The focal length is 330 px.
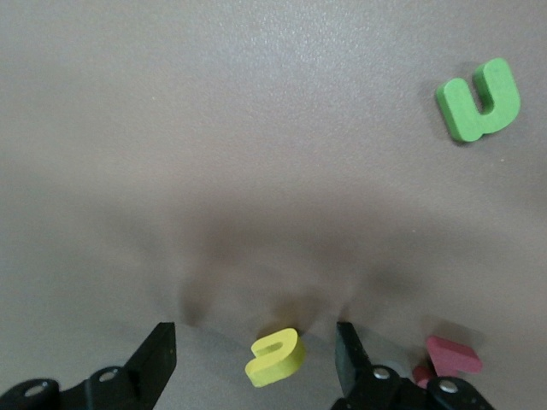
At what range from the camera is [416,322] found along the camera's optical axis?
143mm

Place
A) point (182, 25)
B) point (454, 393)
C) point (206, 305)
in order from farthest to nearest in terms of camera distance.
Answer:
1. point (206, 305)
2. point (182, 25)
3. point (454, 393)

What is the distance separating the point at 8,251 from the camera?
0.16m

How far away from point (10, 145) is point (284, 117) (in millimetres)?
122

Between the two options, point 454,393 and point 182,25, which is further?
point 182,25

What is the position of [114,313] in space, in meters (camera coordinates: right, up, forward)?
(-0.078, -0.050, 0.158)

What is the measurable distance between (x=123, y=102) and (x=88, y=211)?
0.05 m

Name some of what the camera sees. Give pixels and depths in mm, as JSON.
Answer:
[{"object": "dark red letter", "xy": [450, 357], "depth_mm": 137}, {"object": "small yellow blocky letter", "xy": [275, 357], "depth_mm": 134}, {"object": "green arch letter", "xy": [505, 98], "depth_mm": 116}]

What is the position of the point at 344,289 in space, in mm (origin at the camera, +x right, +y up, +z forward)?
(30, -35, 144)

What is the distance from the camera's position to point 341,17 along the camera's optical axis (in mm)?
123

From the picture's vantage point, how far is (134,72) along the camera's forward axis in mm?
134

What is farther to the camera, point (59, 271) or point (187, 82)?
point (59, 271)

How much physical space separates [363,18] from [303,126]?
45 millimetres

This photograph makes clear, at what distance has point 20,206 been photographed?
0.15 meters

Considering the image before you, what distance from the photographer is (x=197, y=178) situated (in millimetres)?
141

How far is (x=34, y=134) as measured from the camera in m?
0.14

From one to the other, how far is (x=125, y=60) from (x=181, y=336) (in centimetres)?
12.5

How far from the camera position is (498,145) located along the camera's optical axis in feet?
0.41
